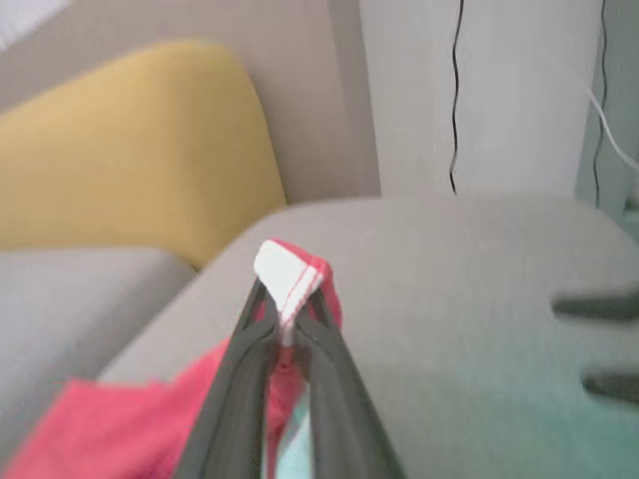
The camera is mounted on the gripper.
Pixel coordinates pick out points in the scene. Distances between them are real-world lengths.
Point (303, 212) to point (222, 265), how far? 7.1 in
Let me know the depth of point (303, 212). 22.2 in
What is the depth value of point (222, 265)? 17.5 in
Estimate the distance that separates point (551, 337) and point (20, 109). 44.2 in
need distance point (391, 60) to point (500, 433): 35.9 in
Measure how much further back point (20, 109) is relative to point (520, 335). 19.1 in
